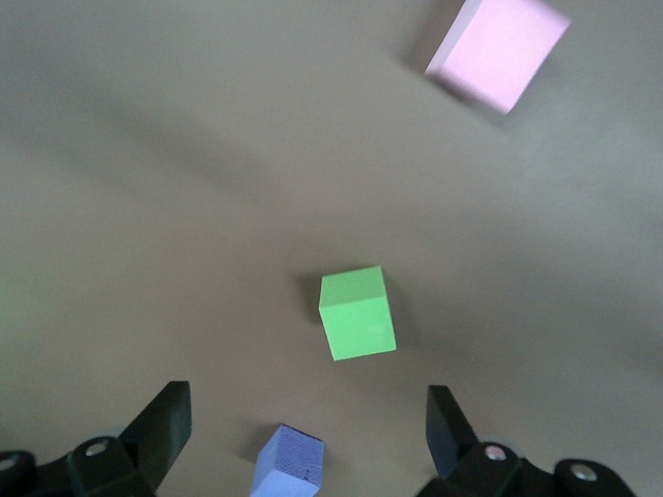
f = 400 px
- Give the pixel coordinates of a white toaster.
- no white toaster in view
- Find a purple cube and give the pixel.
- [289, 464]
